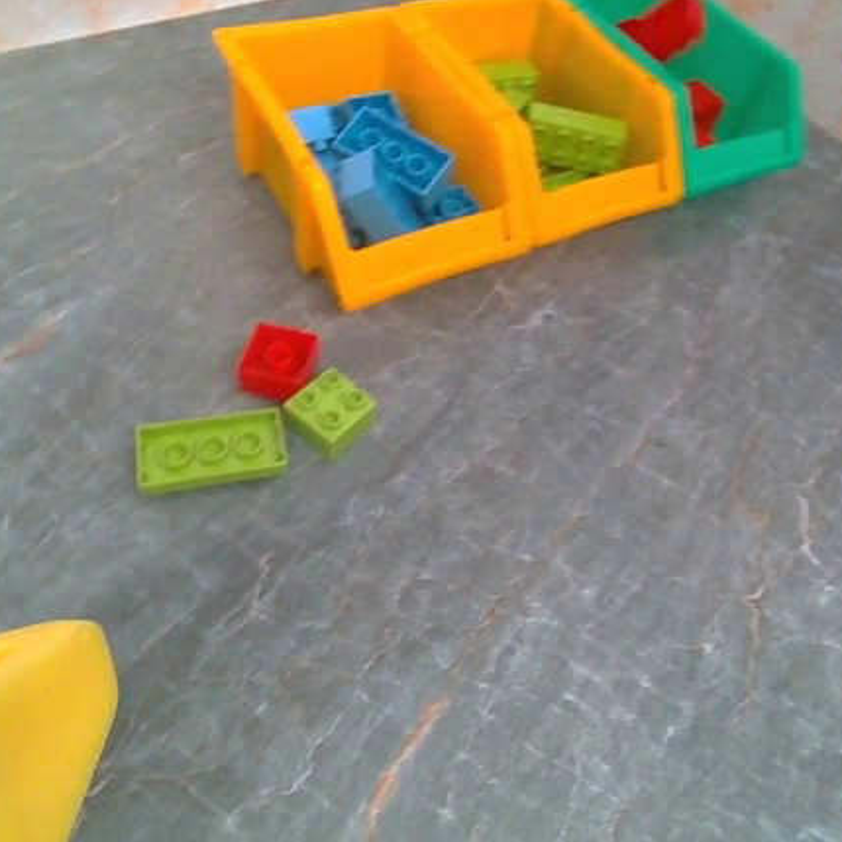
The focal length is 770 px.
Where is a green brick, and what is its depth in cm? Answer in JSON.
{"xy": [222, 450], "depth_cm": 35.2}
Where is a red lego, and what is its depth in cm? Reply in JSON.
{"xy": [279, 364], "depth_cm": 37.5}
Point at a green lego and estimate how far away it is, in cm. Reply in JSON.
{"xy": [583, 142], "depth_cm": 49.4}
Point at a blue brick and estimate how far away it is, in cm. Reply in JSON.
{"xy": [413, 161], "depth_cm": 44.0}
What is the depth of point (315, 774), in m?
0.292
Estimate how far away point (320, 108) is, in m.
0.445
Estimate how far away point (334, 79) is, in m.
0.489
